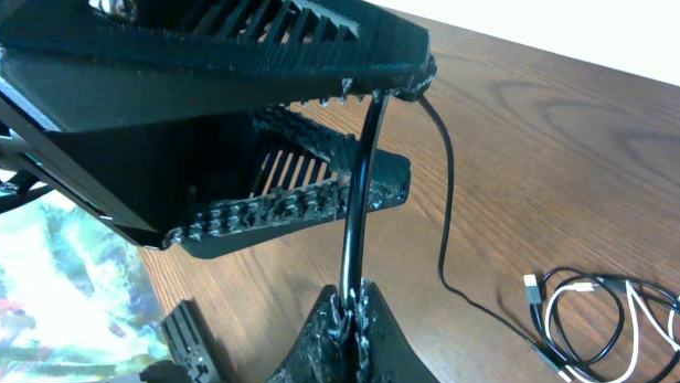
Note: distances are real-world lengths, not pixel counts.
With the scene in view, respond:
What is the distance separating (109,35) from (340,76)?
0.041 m

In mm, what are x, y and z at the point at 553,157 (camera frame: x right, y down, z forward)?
(302, -48, 502)

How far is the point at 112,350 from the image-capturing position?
3.501 ft

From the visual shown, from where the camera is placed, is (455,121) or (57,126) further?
(455,121)

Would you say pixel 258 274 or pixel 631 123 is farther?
pixel 258 274

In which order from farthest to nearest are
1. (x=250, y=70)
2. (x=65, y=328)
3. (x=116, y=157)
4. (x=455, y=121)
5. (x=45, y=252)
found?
(x=65, y=328)
(x=45, y=252)
(x=455, y=121)
(x=116, y=157)
(x=250, y=70)

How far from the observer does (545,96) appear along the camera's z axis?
21.71 inches

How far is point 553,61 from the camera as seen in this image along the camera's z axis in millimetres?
575

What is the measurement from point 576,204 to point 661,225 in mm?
86

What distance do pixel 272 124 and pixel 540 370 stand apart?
427mm

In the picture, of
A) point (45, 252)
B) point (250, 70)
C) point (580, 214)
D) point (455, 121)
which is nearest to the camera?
point (250, 70)

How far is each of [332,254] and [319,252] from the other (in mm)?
25

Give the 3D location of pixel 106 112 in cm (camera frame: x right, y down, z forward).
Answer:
(-4.3, -1.5, 6.6)

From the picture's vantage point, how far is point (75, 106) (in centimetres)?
6.3

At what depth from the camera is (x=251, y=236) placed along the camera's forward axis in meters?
0.119

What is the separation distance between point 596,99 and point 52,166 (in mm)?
630

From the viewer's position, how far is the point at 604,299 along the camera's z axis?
402 mm

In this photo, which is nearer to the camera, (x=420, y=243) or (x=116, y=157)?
(x=116, y=157)

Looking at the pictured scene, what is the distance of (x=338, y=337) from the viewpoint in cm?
6.6

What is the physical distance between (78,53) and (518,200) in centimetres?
52.7

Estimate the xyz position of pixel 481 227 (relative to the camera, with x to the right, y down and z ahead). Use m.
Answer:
(0.198, 0.051, 0.499)

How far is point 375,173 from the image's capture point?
0.116 meters

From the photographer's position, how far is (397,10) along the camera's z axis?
0.812 meters
